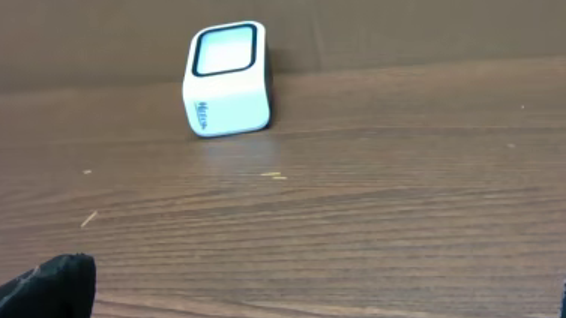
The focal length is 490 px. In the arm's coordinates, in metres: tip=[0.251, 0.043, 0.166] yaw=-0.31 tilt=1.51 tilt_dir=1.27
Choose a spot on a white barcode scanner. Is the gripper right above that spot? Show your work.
White barcode scanner: pixel (227, 83)
Going straight down, the gripper lands: below the image
Error right in the image: about -0.128 m
Error up in the image: about 0.399 m
Image right, in the arm's axes = (cos(yaw), sin(yaw)) = (cos(-0.31), sin(-0.31)) = (0.952, -0.305)
Image up, in the arm's axes = (-sin(yaw), cos(yaw)) = (0.305, 0.952)
Move = error right * image right + error up * image up = -0.128 * (0.952, -0.305) + 0.399 * (0.305, 0.952) = (0.000, 0.419) m
Goal = tip + move = (0.251, 0.043) + (0.000, 0.419) = (0.251, 0.462) m
Length of the move = sqrt(0.000^2 + 0.419^2) = 0.419 m
Lined up (within 0.02 m)? 0.419 >= 0.02, so no
